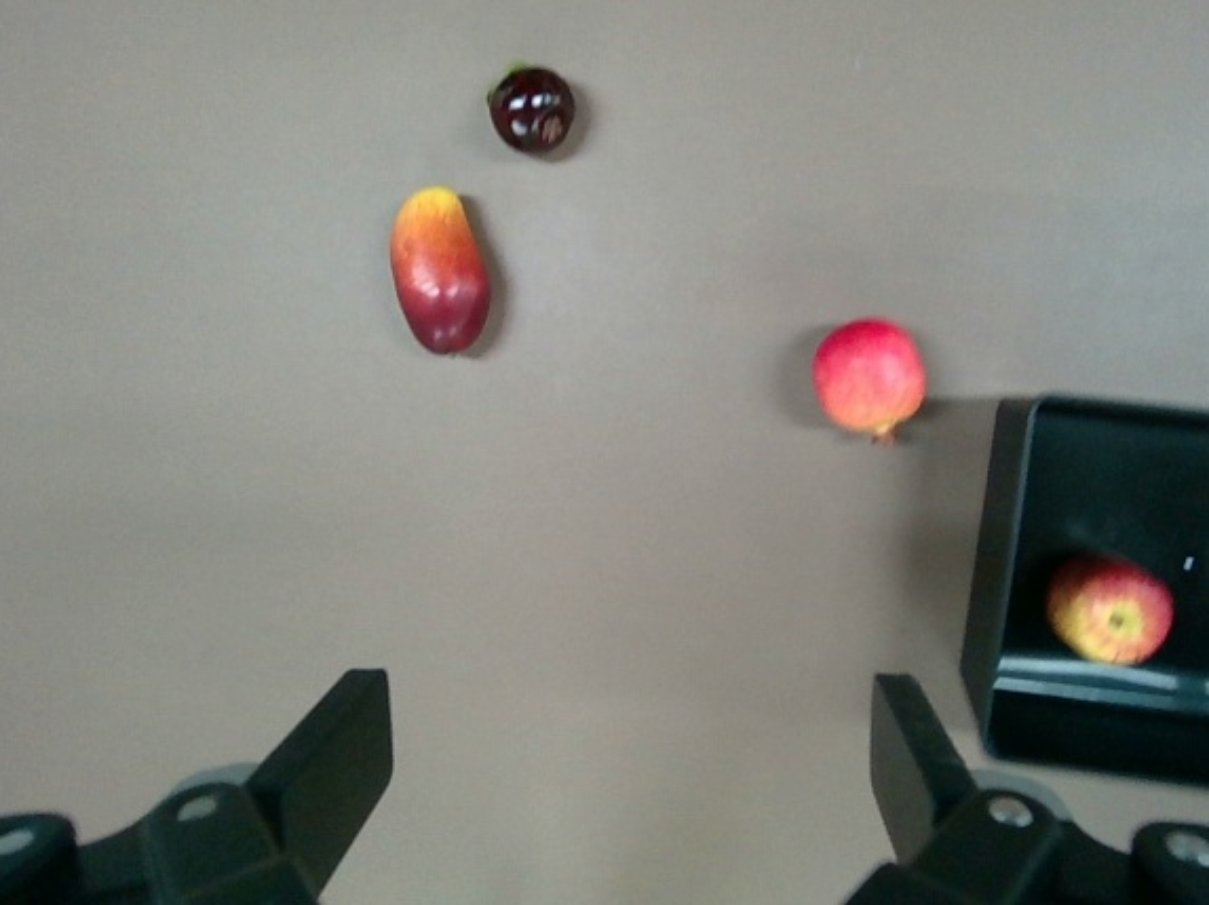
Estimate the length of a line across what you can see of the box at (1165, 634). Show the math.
Physical size ≈ 25.3 cm
Edges: (1150, 775), (1191, 410)
Apparent size = sqrt((1191 - 1150)^2 + (775 - 410)^2) = 367 px
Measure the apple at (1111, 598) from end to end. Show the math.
Physical size ≈ 7.1 cm
Edges: (1101, 662), (1118, 558)
Apparent size = sqrt((1118 - 1101)^2 + (662 - 558)^2) = 105 px
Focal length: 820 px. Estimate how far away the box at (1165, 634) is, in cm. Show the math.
Depth = focal length * physical size / apparent size = 820 * 25.3 / 367 = 56.5 cm
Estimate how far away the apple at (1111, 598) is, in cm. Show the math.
Depth = focal length * physical size / apparent size = 820 * 7.1 / 105 = 55.4 cm
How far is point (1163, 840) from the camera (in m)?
0.098
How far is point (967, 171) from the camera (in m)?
0.588
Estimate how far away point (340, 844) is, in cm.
12.9
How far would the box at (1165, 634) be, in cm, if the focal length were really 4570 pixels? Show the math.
Depth = focal length * physical size / apparent size = 4570 * 25.3 / 367 = 315.0 cm
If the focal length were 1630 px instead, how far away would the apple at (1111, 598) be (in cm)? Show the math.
Depth = focal length * physical size / apparent size = 1630 * 7.1 / 105 = 110.2 cm
